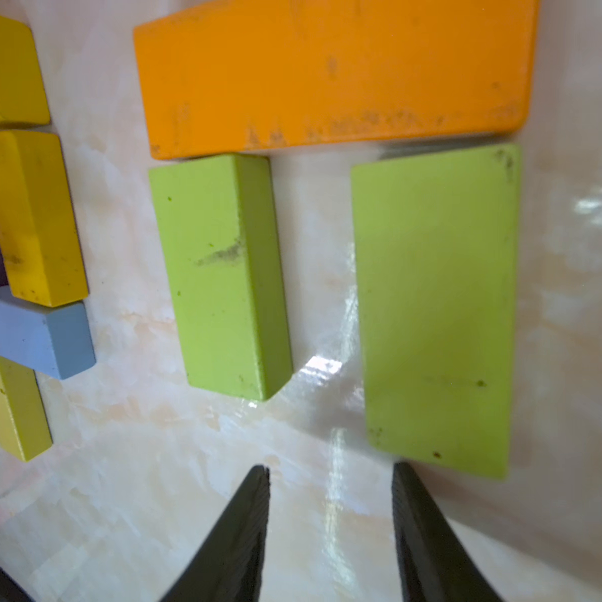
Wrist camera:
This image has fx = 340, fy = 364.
Operator: lateral offset of the orange block from the end effector's fingertips.
Robot: It comes to 1 millimeter right.
Operator: How far ahead of your fingertips is the orange block, counting only the way the gripper faces?
Robot: 13 millimeters in the pointing direction.
